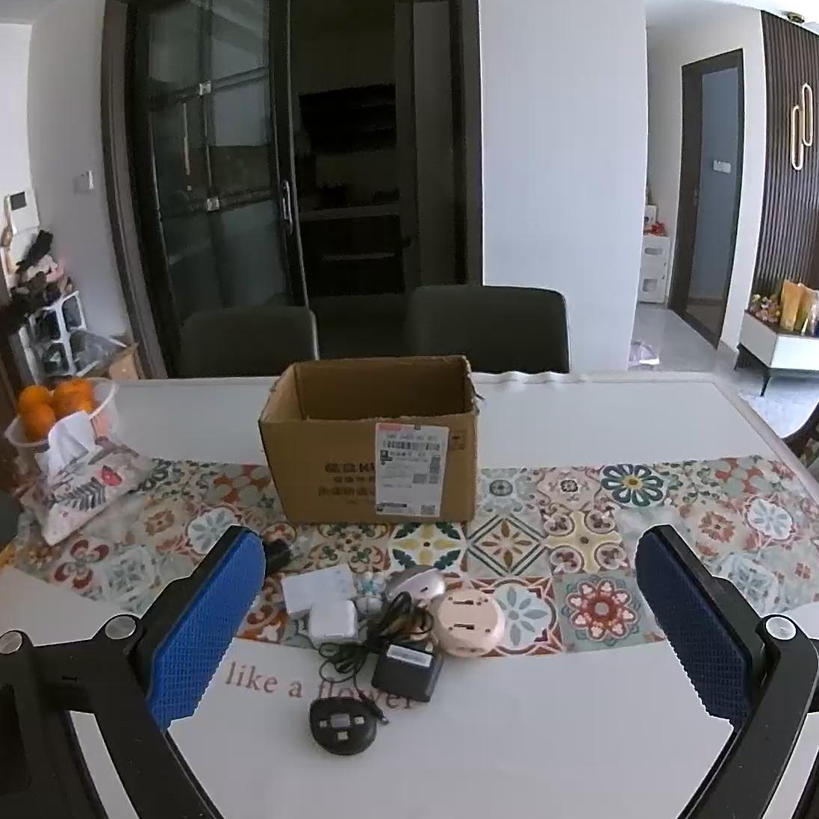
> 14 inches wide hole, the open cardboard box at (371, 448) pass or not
yes
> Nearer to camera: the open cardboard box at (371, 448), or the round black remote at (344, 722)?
round black remote
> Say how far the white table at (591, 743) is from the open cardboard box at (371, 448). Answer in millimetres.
365
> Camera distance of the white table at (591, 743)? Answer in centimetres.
29.4
